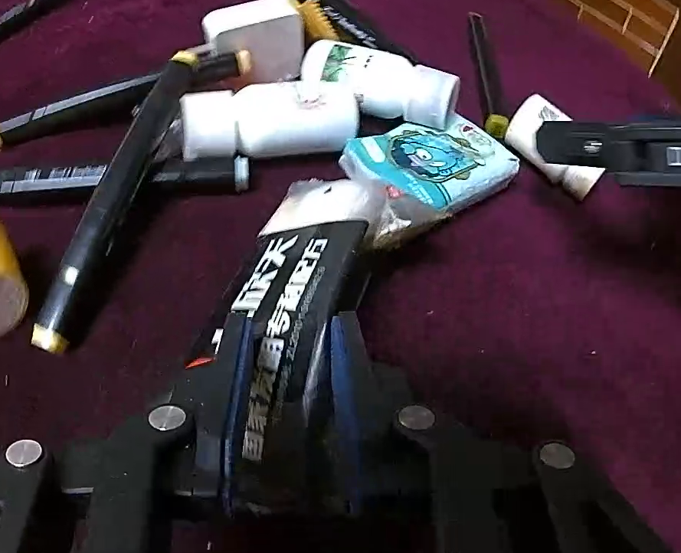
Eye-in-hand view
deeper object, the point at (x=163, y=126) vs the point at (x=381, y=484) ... The point at (x=163, y=126)
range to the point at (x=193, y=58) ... 21 cm
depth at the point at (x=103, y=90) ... 20 cm
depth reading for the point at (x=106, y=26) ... 27 cm
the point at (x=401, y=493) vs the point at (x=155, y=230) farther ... The point at (x=155, y=230)
